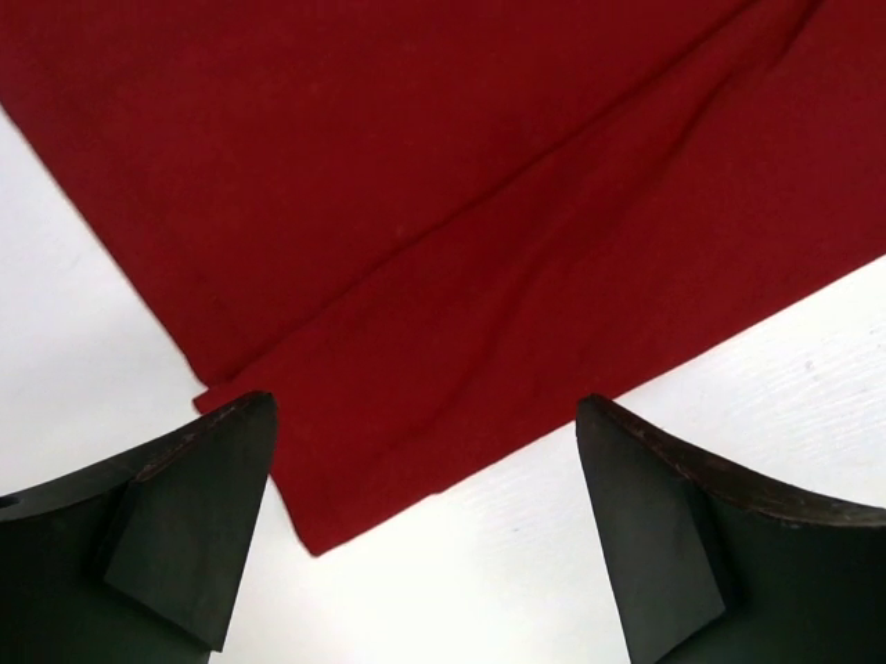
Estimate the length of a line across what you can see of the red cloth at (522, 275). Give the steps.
True size ≈ 32.7 cm
Edge pixels: (129, 275), (839, 275)
Apparent size = 839 - 129 = 710 px
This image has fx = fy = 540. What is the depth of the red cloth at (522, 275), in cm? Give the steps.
Distance from the camera = focal length × true size / apparent size = 540 × 32.7 / 710 = 24.9 cm
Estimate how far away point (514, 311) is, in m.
0.252
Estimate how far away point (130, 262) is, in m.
0.254
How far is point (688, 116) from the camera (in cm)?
22.1
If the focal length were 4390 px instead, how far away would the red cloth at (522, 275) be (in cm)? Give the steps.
Distance from the camera = focal length × true size / apparent size = 4390 × 32.7 / 710 = 202.2 cm
